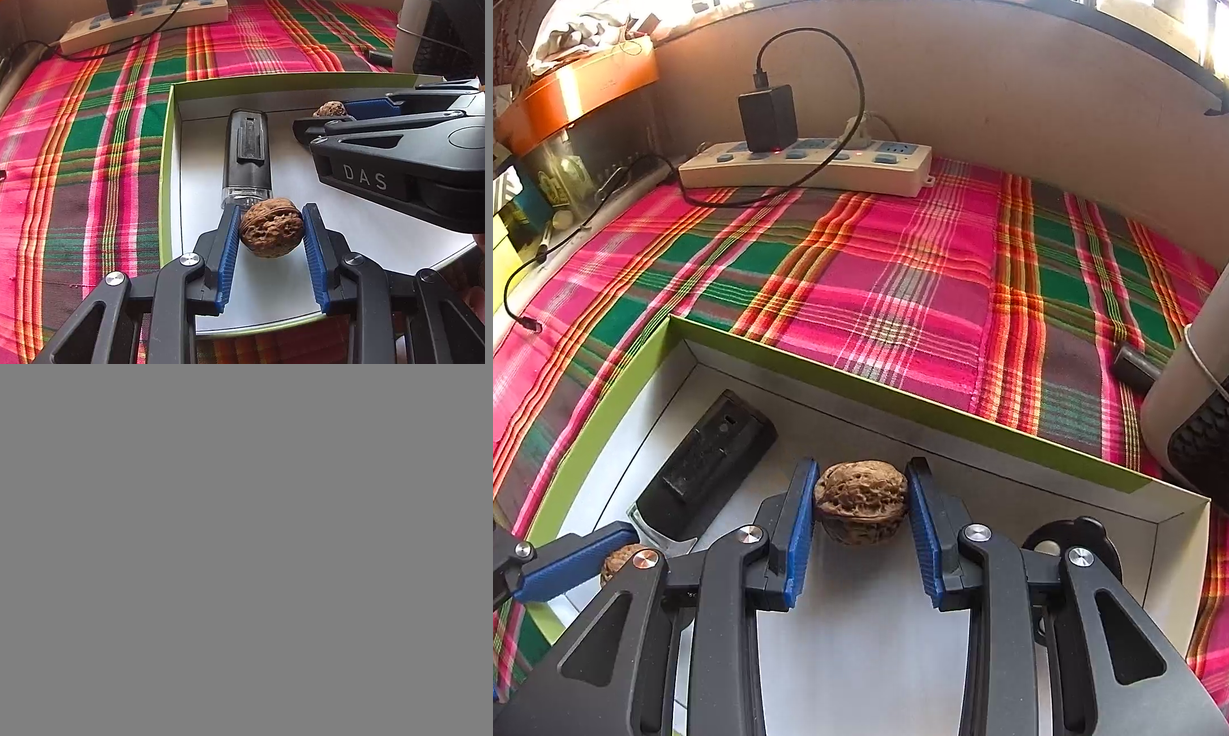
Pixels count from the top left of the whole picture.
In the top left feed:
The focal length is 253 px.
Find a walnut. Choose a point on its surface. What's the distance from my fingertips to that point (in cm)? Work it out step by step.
Where the fingertips would meet: at (270, 212), depth ~ 13.1 cm
Walnut: at (271, 232), depth ~ 10.1 cm
Ahead = object depth - fingertip depth = 10.1 - 13.1 = -3.0 cm
Right of the fingertips ~ 0.1 cm
Down from the fingertips ~ 0.1 cm
Total distance = sqrt(ahead**2 + right**2 + down**2) = sqrt((-3.0)**2 + 0.1**2 + 0.1**2) = 3.0 cm
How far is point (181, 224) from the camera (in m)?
0.129
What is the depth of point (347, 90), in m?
0.187
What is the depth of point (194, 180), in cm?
14.8
